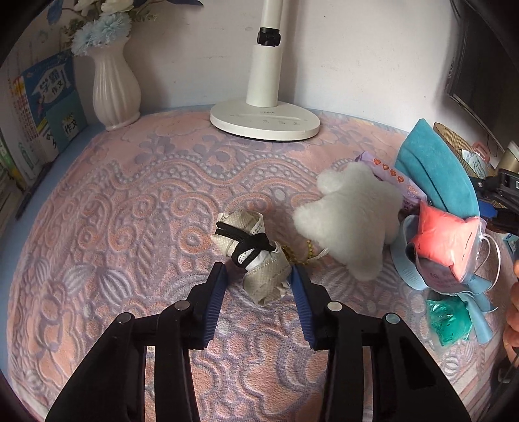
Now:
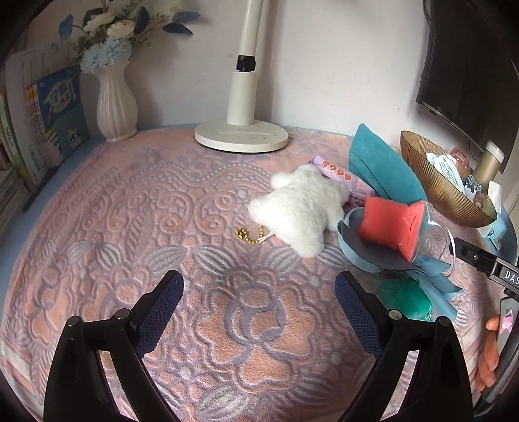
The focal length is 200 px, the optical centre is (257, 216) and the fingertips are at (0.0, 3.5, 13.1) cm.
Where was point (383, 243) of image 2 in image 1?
[437, 261]
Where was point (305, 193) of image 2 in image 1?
[364, 201]
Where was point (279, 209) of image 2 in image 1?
[335, 221]
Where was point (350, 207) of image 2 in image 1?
[403, 215]
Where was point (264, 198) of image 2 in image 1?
[314, 207]
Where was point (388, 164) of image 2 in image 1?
[446, 168]
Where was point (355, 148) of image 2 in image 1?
[411, 145]
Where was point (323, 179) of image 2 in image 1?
[378, 182]
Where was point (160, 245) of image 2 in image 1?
[182, 272]
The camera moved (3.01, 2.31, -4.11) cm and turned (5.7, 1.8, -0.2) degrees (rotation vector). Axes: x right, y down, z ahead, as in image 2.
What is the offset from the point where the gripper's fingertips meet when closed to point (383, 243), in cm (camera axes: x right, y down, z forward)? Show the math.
In image 1: (437, 261)
Lens distortion: too large to triangulate
Estimated depth ≈ 14.8 cm
Right of the camera ≈ 11.0 cm
Down from the camera ≈ 2.4 cm
Offset = (right, down, depth) - fingertips = (11.0, 2.4, 14.8) - (0.0, 3.5, 13.1) = (11.0, -1.1, 1.7) cm
Between the fingers? no
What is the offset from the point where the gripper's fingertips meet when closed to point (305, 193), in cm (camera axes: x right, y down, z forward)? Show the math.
In image 1: (364, 201)
Lens distortion: too large to triangulate
Estimated depth ≈ 17.1 cm
Right of the camera ≈ 4.3 cm
Down from the camera ≈ -2.0 cm
Offset = (right, down, depth) - fingertips = (4.3, -2.0, 17.1) - (0.0, 3.5, 13.1) = (4.3, -5.5, 4.0) cm
Between the fingers? no
